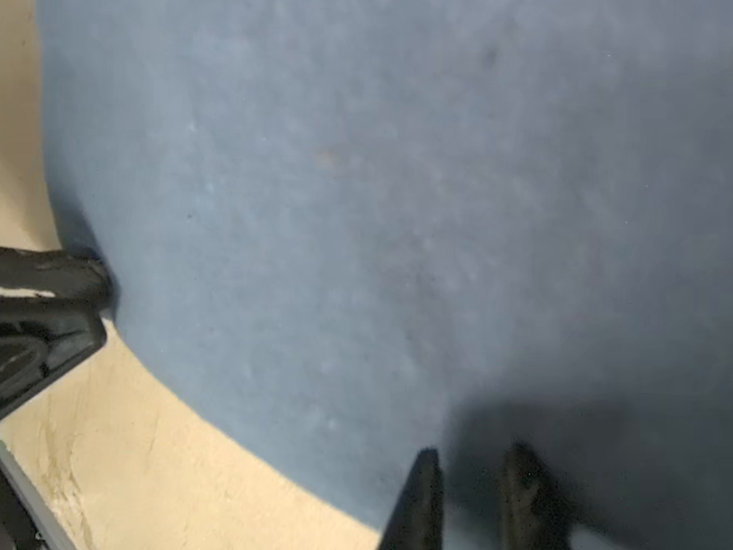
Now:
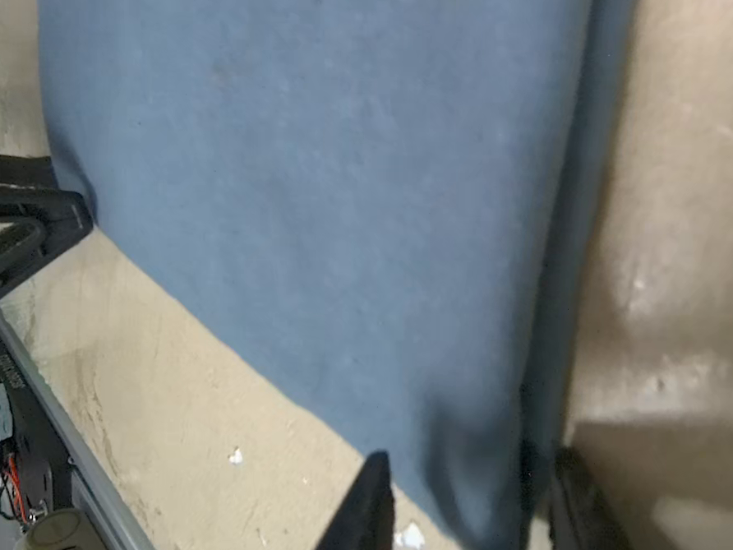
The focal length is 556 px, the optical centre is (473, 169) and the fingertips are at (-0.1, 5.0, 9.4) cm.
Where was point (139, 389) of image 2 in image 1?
[129, 479]
